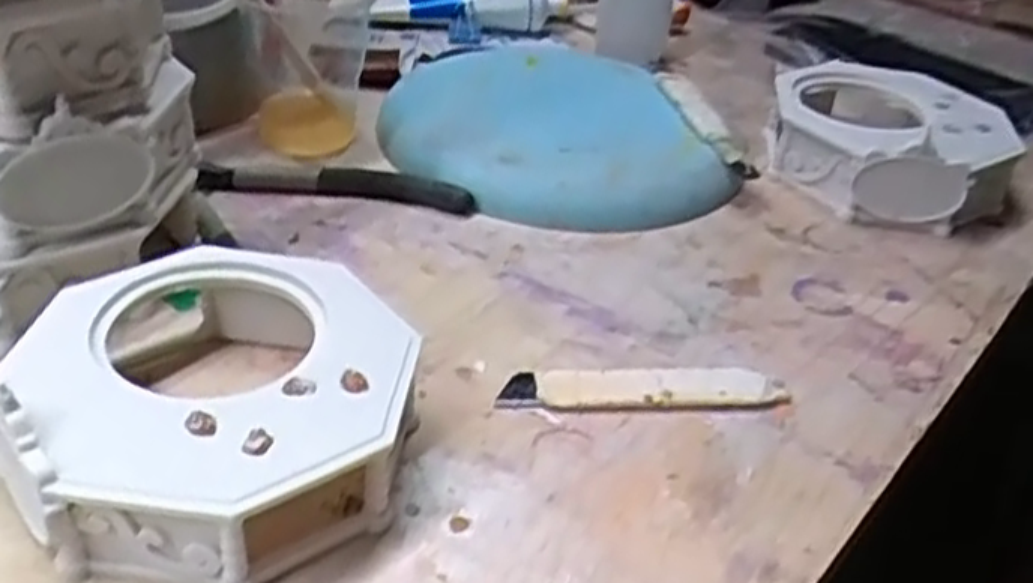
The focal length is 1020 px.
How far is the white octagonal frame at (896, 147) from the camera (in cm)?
50.5
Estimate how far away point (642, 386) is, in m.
0.36
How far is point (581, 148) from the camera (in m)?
0.50
